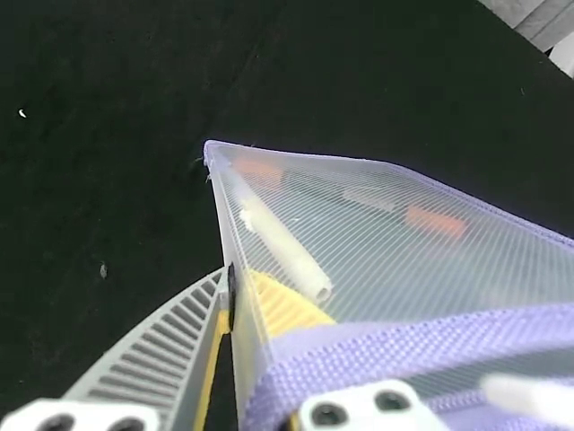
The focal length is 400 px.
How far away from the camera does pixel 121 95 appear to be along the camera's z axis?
0.824 feet

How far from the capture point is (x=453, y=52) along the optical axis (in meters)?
0.301

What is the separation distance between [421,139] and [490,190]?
0.072m

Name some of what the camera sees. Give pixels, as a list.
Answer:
- pouch (386, 242)

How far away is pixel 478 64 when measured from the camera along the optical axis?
30.6 centimetres

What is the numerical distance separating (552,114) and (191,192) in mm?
292

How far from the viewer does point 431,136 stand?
0.991ft

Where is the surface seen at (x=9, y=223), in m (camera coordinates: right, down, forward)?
(-0.162, 0.005, 0.237)

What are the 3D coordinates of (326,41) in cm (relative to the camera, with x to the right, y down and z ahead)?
(2.6, -11.9, 27.9)

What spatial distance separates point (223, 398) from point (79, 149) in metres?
0.186

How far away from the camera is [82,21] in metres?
0.245

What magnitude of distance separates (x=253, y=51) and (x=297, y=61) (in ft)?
0.099

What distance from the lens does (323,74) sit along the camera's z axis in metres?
0.280

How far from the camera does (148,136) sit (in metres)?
0.255

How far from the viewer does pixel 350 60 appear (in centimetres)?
28.4
